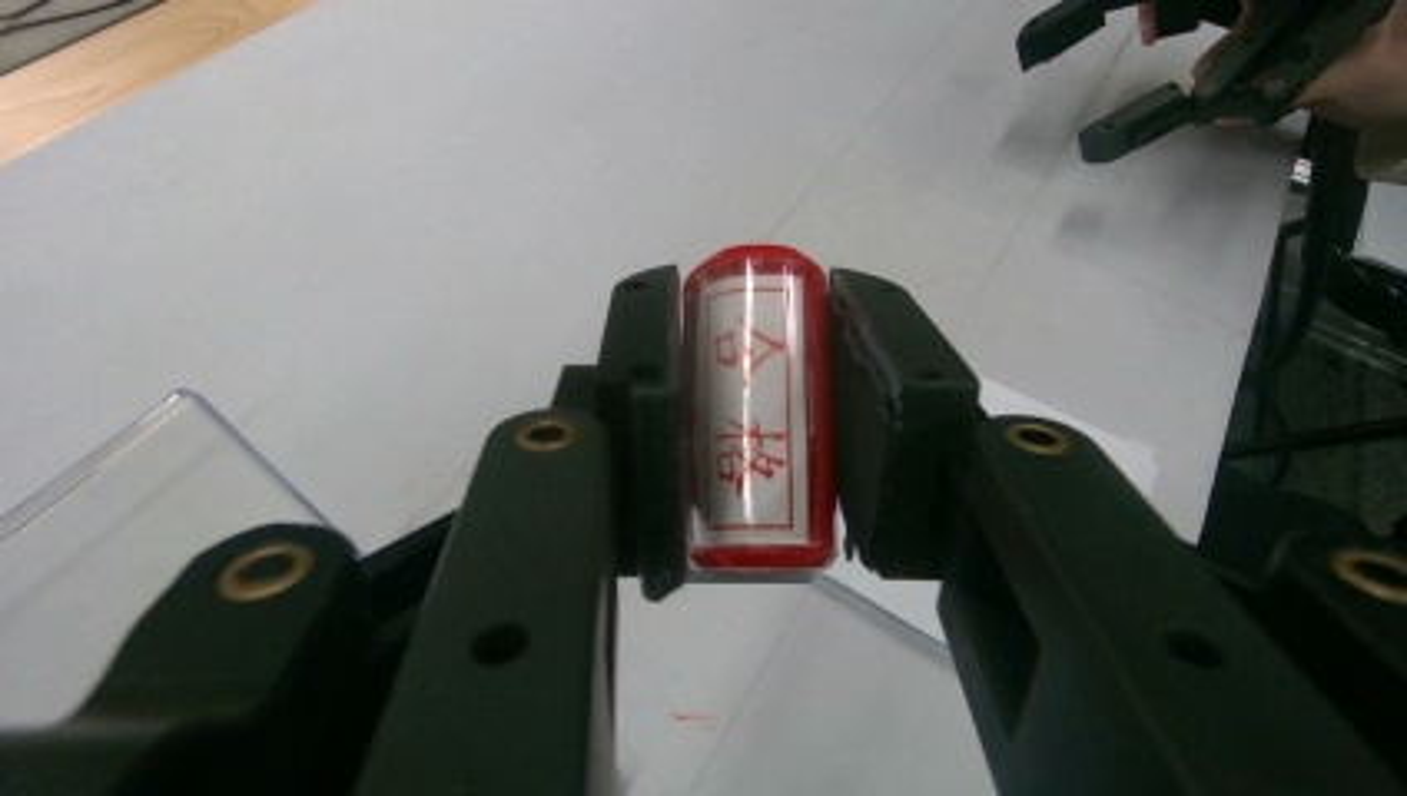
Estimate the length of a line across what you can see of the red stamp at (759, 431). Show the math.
True size ≈ 4.7 cm
Edges: (759, 247), (759, 575)
Size in pixels = 575 − 247 = 328 px
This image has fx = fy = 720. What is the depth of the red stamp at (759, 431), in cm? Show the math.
Depth = focal length × true size ÷ size in pixels = 720 × 4.7 ÷ 328 = 10.3 cm
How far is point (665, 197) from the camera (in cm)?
33.2
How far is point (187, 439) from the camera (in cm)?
25.1
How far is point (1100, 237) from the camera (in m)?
0.340
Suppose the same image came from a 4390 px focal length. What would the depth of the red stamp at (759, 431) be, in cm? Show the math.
Depth = focal length × true size ÷ size in pixels = 4390 × 4.7 ÷ 328 = 62.9 cm
